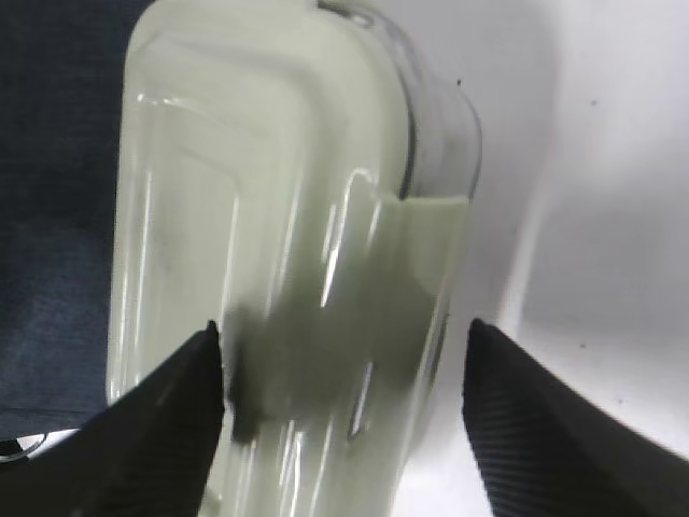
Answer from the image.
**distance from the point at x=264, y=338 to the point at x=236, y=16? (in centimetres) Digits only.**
6.8

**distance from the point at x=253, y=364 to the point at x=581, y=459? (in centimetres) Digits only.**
6.7

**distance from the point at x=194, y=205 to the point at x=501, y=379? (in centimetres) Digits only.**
7.8

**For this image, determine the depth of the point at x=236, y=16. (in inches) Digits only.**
4.4

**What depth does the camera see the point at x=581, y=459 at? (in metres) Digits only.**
0.070

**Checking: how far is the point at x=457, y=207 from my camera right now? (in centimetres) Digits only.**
10.3

